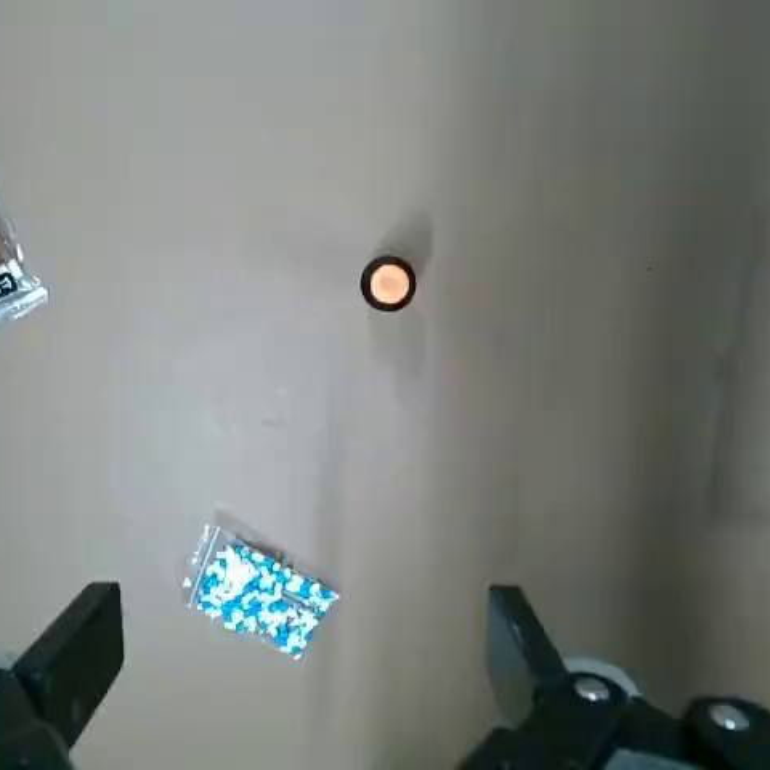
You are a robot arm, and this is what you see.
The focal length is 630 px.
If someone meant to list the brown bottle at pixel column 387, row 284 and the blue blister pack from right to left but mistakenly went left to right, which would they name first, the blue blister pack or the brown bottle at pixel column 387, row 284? the blue blister pack
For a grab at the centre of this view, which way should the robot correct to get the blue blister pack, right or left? left
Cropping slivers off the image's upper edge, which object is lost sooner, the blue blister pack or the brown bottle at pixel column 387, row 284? the brown bottle
